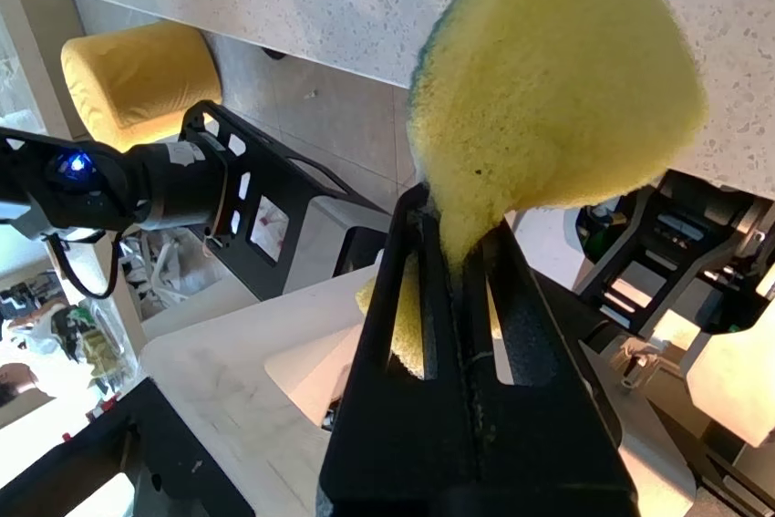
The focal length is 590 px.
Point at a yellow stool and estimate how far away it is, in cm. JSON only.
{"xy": [139, 70], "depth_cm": 211.5}
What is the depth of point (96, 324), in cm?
157.4
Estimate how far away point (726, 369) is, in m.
0.991
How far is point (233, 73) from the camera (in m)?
2.267
